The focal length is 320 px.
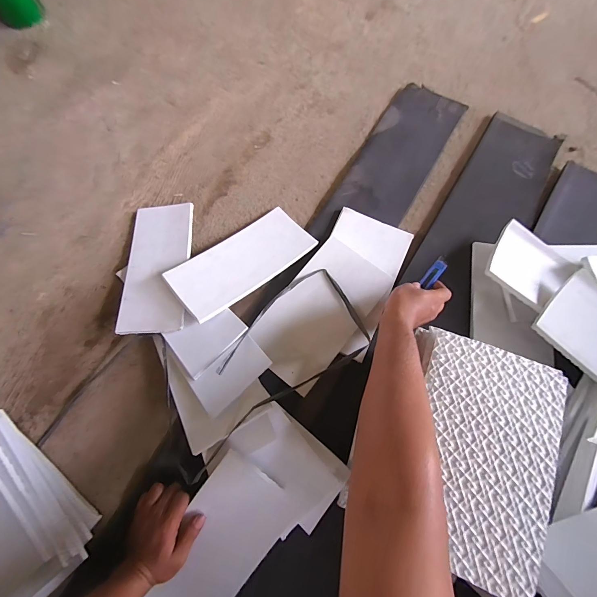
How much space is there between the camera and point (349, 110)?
767 millimetres

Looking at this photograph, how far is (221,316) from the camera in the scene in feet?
1.842

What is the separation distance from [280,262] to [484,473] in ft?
1.454

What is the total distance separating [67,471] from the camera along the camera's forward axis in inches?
20.92

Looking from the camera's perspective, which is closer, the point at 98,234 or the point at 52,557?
the point at 52,557

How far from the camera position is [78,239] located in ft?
2.101

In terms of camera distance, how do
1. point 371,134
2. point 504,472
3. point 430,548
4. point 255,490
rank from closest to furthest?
point 430,548 → point 504,472 → point 255,490 → point 371,134

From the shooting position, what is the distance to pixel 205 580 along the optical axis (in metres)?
0.490

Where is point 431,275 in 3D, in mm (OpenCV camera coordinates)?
(243, -44, 607)

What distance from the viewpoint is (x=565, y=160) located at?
758mm

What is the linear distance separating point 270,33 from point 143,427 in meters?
0.990

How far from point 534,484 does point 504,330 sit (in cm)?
29.8

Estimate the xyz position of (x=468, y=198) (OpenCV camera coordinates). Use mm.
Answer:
(367, -220, 711)

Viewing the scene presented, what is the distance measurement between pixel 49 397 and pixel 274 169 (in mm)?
643

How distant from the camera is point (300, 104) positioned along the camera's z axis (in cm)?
76.8

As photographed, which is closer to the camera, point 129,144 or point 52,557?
point 52,557

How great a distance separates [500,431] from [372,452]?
7.47 inches

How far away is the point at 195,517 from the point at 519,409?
488mm

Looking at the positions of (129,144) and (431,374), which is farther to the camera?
(129,144)

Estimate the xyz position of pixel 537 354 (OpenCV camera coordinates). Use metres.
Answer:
(0.439, 0.101, 0.623)

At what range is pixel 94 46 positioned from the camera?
75.5 cm

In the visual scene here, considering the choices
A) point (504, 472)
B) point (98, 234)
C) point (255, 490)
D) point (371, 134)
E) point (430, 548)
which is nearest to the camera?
point (430, 548)

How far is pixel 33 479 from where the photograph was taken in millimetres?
493
